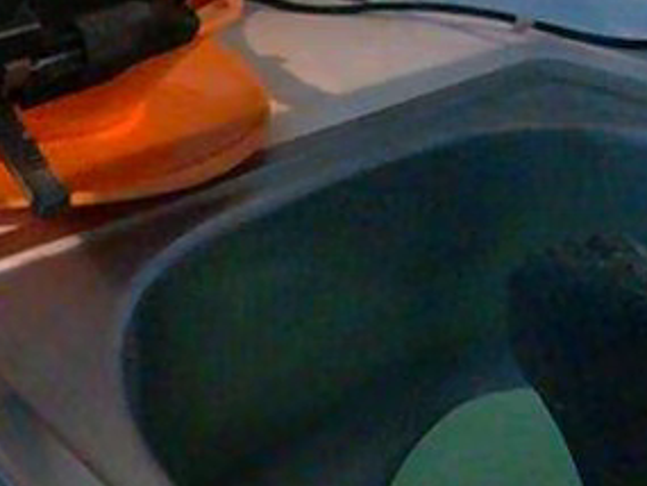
Estimate depth: the spot at (293,171). Around 40.8 centimeters.
Which one is farther, camera-wise: the spot at (620,375) or the spot at (153,353)? Looks like the spot at (153,353).
Could you tell me how far apart the spot at (550,300) and the spot at (380,10) really are? 53.2 centimeters or so.
what is distance between the spot at (153,353) and the spot at (7,128) Looks like 9.9 centimeters.
Estimate the real-world distance between the spot at (620,375) and the spot at (60,371). Just about 22.6 centimeters.
